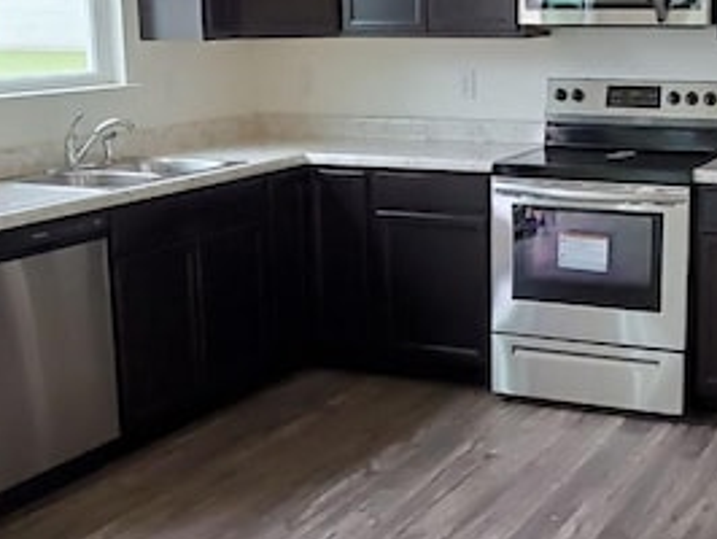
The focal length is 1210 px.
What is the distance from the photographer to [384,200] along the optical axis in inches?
191

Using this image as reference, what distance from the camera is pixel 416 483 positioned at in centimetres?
391

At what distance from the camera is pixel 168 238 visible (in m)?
4.26

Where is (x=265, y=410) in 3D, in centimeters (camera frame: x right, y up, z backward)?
(-34, -54, -467)

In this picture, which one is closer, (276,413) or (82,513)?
(82,513)

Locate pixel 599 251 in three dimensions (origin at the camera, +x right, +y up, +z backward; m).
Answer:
(0.89, 0.06, -4.40)

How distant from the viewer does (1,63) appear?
176 inches

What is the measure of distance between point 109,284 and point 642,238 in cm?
185

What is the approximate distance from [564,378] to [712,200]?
2.90 ft

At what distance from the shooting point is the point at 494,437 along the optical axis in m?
4.29

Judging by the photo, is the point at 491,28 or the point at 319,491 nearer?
the point at 319,491

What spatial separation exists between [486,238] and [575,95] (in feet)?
2.55

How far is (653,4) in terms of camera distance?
4349 millimetres

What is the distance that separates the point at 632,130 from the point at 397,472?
1.79 meters

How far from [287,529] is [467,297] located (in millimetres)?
1459

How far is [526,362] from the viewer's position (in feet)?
15.1

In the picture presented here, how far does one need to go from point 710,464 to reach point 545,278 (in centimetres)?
96

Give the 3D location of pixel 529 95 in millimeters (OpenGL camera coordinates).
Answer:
(732, 742, -5104)

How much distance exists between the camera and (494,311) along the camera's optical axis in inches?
183

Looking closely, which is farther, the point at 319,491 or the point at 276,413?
the point at 276,413

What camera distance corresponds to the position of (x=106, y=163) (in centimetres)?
482
